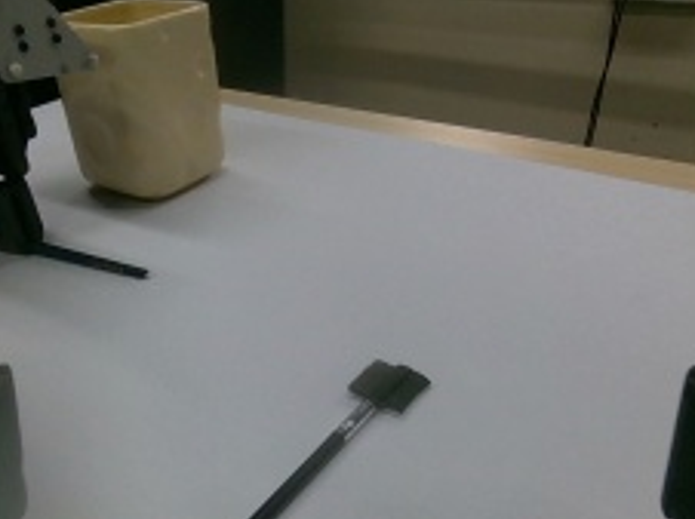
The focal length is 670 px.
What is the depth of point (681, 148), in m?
1.347
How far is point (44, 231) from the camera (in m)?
0.419
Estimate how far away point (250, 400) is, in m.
0.272
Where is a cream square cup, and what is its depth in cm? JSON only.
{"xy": [139, 102], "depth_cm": 40.3}
